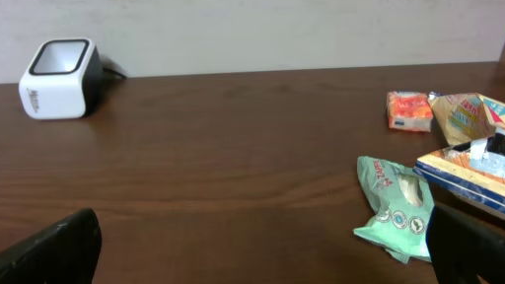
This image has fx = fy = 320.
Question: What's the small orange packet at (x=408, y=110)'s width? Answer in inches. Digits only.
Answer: 2.2

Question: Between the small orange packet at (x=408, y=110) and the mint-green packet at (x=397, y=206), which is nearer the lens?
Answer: mint-green packet

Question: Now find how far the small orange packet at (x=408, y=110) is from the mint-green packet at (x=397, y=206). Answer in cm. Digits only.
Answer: 20.8

